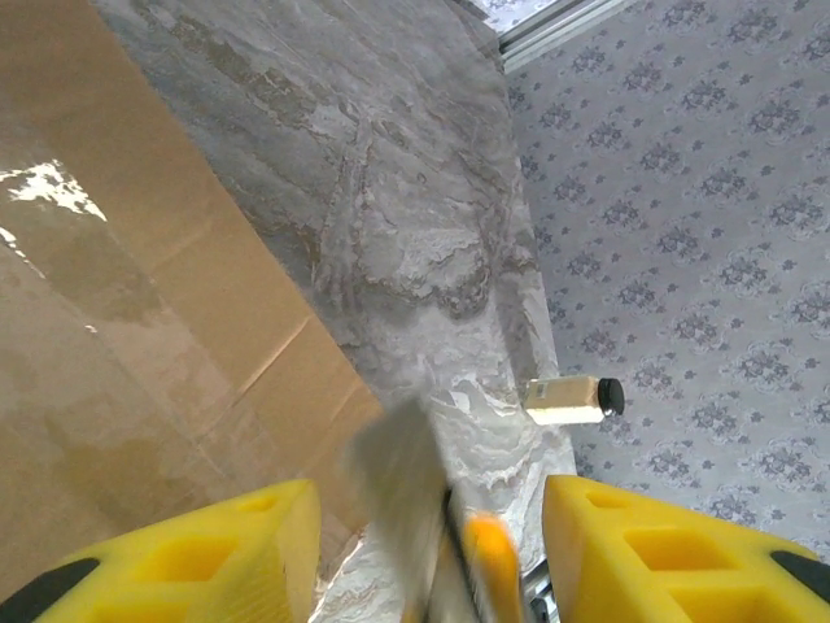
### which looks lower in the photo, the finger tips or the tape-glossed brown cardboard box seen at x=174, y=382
The finger tips are lower in the photo.

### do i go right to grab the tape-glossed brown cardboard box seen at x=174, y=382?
no

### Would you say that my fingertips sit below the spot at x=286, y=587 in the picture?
No.

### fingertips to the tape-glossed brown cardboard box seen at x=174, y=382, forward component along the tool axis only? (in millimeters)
About 52 mm, forward only.

